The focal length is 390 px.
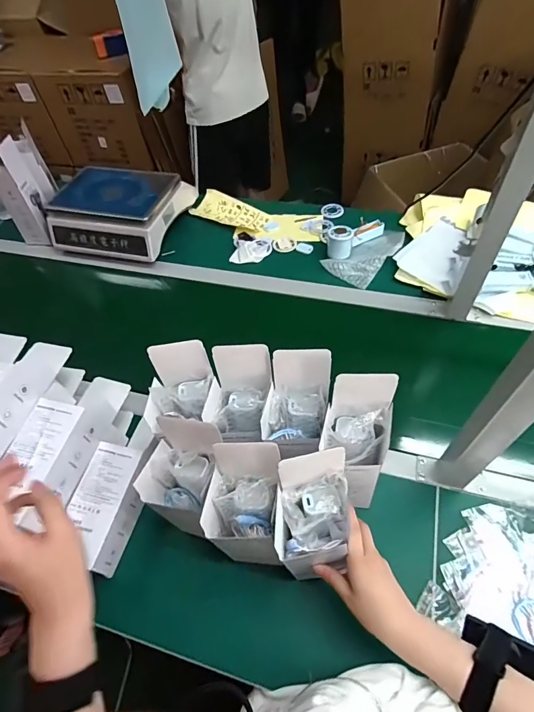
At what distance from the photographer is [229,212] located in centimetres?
103.7

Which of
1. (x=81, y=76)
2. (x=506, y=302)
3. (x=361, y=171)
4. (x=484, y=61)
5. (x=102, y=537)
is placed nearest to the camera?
(x=102, y=537)

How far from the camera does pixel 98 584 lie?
53.6 cm

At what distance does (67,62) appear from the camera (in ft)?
4.736

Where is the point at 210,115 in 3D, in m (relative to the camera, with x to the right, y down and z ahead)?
(-0.188, -0.791, 1.282)

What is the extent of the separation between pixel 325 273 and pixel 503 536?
583 mm

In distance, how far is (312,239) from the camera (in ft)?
3.086

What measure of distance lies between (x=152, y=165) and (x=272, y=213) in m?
0.868

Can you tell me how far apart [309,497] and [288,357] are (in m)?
0.158

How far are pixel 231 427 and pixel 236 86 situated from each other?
1.225 meters

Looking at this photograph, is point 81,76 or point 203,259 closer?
point 203,259

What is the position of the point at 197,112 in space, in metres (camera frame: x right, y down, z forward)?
(-0.233, -0.815, 1.303)

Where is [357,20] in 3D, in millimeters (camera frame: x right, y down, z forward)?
(358, -1323, 1537)

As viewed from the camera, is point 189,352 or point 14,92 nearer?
point 189,352

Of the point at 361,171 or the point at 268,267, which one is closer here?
the point at 268,267

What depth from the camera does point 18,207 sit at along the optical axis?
3.012 ft

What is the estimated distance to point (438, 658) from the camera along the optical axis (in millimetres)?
372

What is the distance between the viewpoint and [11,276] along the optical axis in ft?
6.038

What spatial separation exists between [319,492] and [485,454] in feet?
0.842

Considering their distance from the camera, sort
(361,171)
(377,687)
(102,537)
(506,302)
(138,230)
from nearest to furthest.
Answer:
(377,687), (102,537), (506,302), (138,230), (361,171)

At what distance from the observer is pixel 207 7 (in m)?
1.105

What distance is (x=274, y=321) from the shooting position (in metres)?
0.842

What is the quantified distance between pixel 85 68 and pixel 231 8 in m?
0.567
